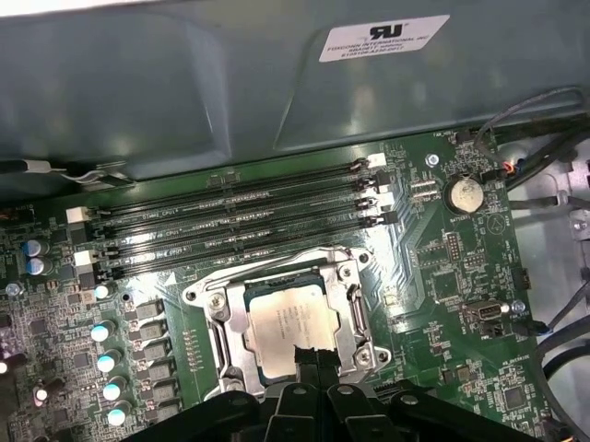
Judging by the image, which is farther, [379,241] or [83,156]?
[379,241]

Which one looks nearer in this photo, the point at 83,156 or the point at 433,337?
the point at 83,156

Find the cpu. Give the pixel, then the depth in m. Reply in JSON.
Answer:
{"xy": [287, 318], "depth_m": 0.190}

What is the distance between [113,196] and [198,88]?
0.351ft

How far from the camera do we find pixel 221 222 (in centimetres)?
19.4

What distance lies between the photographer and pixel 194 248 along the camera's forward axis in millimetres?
192

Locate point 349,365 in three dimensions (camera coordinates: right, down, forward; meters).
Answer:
(0.030, 0.074, 0.195)

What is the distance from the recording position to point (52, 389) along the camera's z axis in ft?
0.570

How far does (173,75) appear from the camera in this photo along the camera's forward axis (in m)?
0.096

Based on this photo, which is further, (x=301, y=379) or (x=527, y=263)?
(x=527, y=263)

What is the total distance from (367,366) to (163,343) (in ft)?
0.355

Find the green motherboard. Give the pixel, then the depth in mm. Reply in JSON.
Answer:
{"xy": [432, 276], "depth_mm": 211}

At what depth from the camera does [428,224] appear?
0.212 m

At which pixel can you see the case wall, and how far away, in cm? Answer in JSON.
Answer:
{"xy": [185, 84], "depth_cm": 10.2}

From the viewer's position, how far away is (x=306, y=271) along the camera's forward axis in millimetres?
195

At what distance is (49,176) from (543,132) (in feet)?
0.945

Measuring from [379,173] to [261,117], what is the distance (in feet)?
0.262

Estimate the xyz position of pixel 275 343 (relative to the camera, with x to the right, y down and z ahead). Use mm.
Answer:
(-9, 61, 189)

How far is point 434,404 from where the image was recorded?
4.15 inches

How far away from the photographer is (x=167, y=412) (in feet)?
0.597
